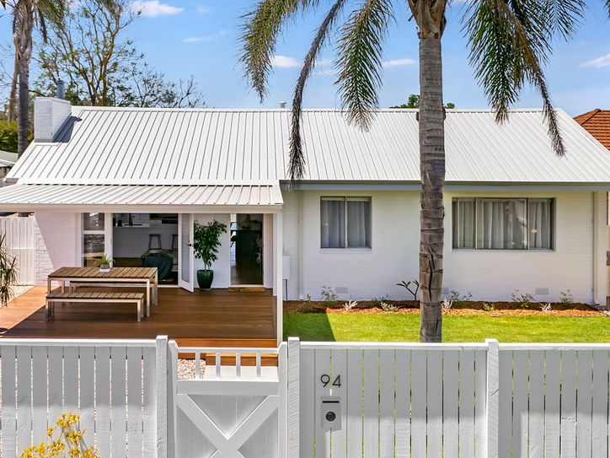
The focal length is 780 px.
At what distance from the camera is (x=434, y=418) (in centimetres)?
567

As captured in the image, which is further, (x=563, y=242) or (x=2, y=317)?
(x=563, y=242)

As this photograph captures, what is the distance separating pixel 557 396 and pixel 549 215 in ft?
40.8

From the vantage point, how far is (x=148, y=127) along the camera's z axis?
65.0 feet

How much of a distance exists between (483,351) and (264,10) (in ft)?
21.9

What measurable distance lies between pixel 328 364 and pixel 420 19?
19.1 ft

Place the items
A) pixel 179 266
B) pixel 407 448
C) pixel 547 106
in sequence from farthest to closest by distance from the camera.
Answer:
pixel 179 266 > pixel 547 106 > pixel 407 448

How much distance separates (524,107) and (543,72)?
10.2 meters

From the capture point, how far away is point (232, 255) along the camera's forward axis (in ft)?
56.2

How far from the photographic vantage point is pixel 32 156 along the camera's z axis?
17.3 metres

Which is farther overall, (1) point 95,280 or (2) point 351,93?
(1) point 95,280

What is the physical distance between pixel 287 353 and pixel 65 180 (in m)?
12.0

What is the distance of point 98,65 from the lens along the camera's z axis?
131 ft

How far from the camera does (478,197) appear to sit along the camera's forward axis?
17.3 m

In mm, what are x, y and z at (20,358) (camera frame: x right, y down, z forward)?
(-2047, 928, 5553)

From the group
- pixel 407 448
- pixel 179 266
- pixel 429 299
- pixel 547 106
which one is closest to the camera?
pixel 407 448

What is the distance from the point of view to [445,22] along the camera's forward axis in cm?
998

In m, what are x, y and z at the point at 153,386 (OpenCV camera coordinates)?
(-1.09, 1.13, 5.59)

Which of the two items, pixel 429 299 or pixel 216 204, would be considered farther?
pixel 216 204

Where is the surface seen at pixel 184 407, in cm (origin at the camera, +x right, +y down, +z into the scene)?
(-87, 128, 559)

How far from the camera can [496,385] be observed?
5.63m

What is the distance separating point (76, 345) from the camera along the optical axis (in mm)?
5536

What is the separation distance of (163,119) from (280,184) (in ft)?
17.6
